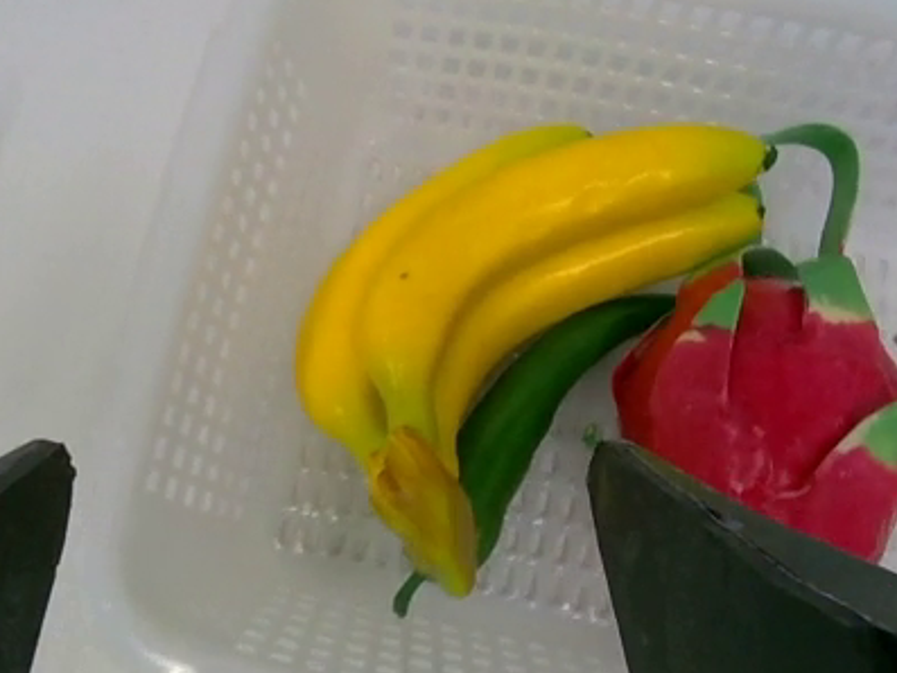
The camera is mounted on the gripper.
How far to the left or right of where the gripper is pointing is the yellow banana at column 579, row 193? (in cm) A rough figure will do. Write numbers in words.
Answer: Right by eight centimetres.
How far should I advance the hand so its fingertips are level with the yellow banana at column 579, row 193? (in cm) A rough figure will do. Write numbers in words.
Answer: Fifteen centimetres.
